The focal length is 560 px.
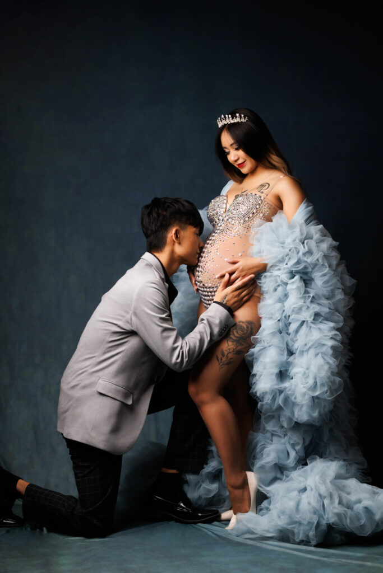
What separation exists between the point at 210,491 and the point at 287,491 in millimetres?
425

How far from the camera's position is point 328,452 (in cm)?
194

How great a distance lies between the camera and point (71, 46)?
301 centimetres

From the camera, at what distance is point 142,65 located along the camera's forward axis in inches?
119

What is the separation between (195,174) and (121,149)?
416 millimetres

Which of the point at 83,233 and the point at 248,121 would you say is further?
the point at 83,233

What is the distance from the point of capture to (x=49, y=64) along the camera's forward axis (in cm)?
300

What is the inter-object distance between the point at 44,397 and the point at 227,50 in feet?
6.68

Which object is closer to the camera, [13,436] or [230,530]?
[230,530]

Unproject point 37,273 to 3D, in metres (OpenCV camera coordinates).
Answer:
(-0.79, -0.07, 2.92)

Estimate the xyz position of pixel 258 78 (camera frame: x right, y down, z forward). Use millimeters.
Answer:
(350, -1087, 2938)

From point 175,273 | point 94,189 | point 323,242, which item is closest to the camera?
point 323,242

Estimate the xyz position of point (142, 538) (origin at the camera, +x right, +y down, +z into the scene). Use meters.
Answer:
(-0.17, 0.88, 1.96)

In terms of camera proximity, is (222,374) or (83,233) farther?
(83,233)

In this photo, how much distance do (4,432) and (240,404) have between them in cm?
129

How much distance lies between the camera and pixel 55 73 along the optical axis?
9.85ft

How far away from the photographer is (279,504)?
1.84m

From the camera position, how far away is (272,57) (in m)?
2.92

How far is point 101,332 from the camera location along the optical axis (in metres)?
2.00

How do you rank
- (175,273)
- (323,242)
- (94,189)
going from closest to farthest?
(323,242) < (175,273) < (94,189)

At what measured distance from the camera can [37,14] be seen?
2.99m

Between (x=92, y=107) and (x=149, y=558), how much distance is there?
7.33 feet

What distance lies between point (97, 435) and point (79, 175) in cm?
156
